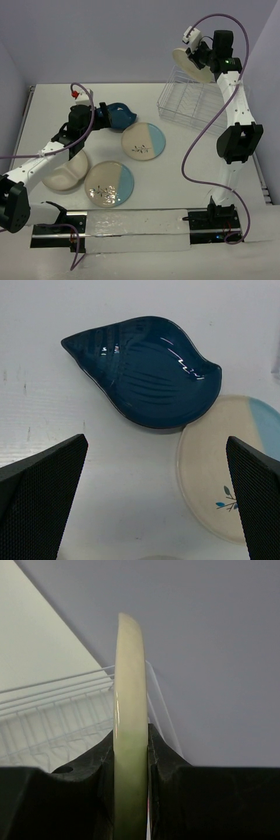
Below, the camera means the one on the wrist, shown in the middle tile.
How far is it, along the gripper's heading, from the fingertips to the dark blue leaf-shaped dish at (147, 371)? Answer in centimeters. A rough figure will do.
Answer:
18 centimeters
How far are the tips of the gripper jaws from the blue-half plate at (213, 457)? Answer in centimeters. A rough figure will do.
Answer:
22 centimeters
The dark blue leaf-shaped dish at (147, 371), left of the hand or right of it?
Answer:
left
